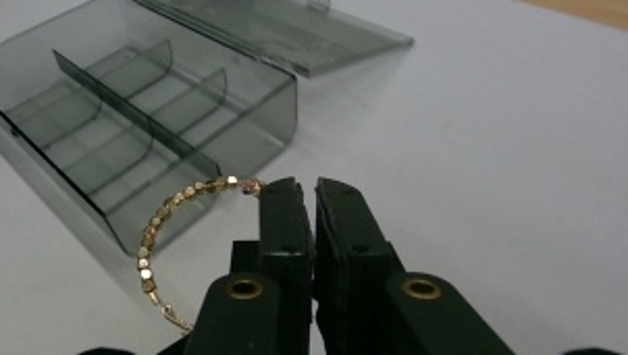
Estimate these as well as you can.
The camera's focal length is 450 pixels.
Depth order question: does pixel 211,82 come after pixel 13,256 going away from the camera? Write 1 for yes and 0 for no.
1

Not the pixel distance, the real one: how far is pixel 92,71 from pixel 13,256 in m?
0.160 m

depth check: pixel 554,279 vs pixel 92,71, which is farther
pixel 92,71

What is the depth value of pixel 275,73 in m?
0.246 m

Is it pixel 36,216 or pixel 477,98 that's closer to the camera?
pixel 36,216

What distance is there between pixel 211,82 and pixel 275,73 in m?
0.056 m

